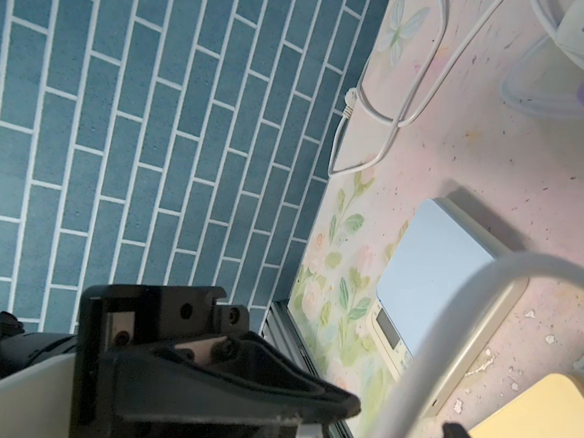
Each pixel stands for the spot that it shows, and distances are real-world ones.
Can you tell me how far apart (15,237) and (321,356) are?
0.479 m

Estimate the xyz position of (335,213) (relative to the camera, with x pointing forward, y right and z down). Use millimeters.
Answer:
(596, 78, -7)

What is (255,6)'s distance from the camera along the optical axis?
588mm

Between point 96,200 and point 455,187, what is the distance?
532 millimetres

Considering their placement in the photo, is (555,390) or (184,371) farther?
(555,390)

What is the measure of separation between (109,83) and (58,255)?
0.850ft

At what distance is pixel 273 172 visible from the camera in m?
0.683

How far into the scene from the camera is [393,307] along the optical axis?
1.212 feet

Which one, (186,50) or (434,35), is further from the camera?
(186,50)

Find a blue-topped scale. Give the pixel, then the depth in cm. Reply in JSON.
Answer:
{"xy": [435, 269], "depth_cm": 32.4}

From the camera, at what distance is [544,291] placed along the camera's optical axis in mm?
255

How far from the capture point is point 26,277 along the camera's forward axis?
617 millimetres

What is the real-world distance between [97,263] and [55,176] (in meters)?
0.140

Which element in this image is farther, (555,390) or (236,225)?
(236,225)

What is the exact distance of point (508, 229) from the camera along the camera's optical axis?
0.971ft

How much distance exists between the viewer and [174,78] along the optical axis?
23.19 inches

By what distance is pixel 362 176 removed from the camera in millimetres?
539

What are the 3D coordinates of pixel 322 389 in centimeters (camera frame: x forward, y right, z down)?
(12.9, 1.2, 5.9)

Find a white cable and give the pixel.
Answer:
(443,324)
